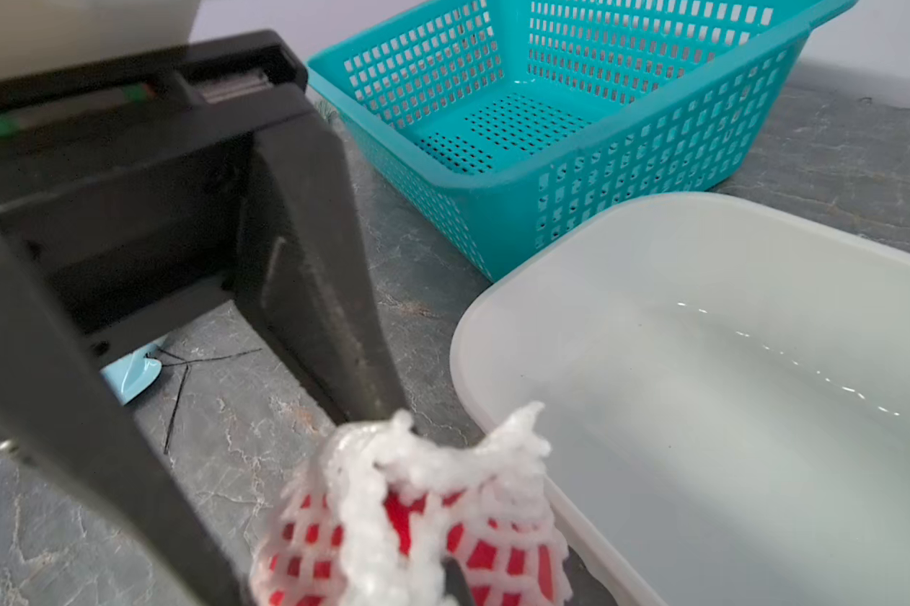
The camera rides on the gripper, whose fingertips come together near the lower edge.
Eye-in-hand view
- Estimate the distance between the camera and the white tray at (815, 424). (Unit: millimetres) Digits only.
= 206
- Am I to the right of the white tray at (815, 424), meaning I should slide left? Reply YES or NO.
= NO
